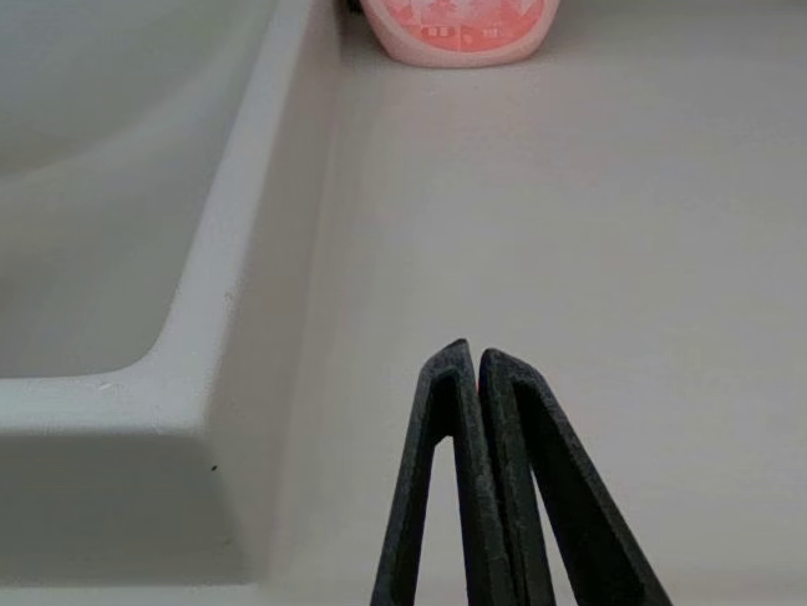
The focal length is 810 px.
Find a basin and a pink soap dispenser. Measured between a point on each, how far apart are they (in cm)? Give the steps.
Basin: pixel (97, 104), depth: about 41.2 cm
Pink soap dispenser: pixel (456, 10), depth: about 38.3 cm
Gap in the image plane: about 18.7 cm
Depth gap = 41.2 - 38.3 = 2.9 cm
Total distance = sqrt(gap in the image plane^2 + depth gap^2) = sqrt(18.7^2 + 2.9^2) = 18.9 cm
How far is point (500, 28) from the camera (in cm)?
38.9
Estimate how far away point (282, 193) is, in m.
0.256
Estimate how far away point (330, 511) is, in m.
0.220
